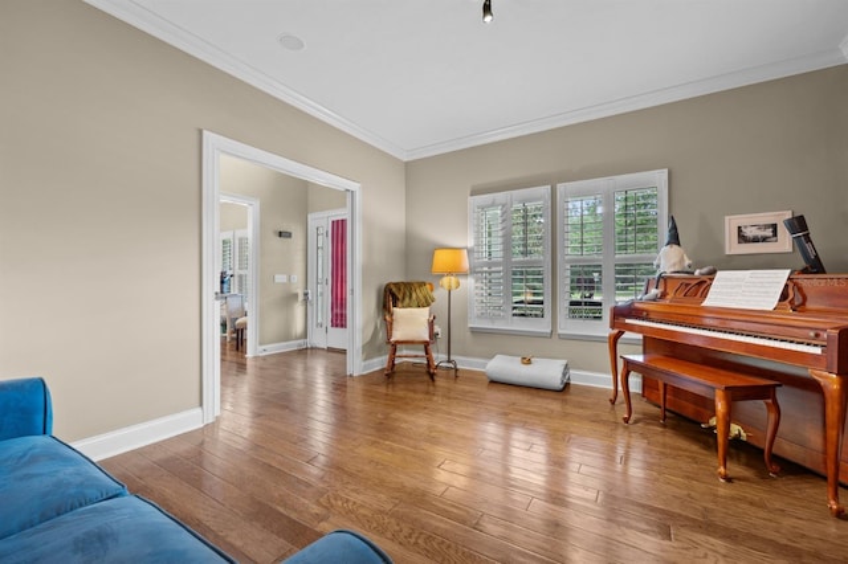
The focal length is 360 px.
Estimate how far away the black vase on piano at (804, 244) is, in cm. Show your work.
Edge pixels: (792, 215), (817, 273)
Actual size ≈ 39.6 cm
Size in the image = sqrt((817 - 792)^2 + (273 - 215)^2) = 63 px
Distance from the camera = focal length * actual size / size in the image = 360 * 39.6 / 63 = 226.3 cm
